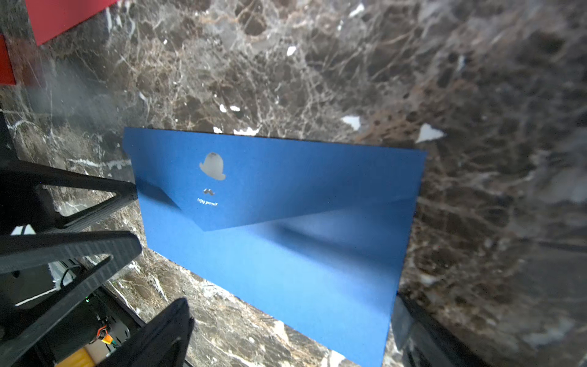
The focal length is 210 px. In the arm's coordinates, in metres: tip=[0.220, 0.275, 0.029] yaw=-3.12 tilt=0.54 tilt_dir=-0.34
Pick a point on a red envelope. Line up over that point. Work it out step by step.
Red envelope: pixel (53, 16)
Going straight down, the gripper lands at: (313, 275)
Gap right in the image ~ -0.261 m
Gap up in the image ~ 0.163 m
Image right, in the arm's axes = (cos(yaw), sin(yaw)) = (cos(-3.12), sin(-3.12)) = (-1.000, -0.022)
Image up, in the arm's axes = (-sin(yaw), cos(yaw)) = (0.022, -1.000)
Move = gap right * image right + gap up * image up = -0.261 * (-1.000, -0.022) + 0.163 * (0.022, -1.000) = (0.265, -0.157) m
New position = tip + move = (0.220, 0.275) + (0.265, -0.157) = (0.485, 0.118) m
Distance to move = sqrt(0.265**2 + (-0.157)**2) = 0.308 m
Lined up before the move (within 0.02 m)? 0.308 >= 0.02, so no
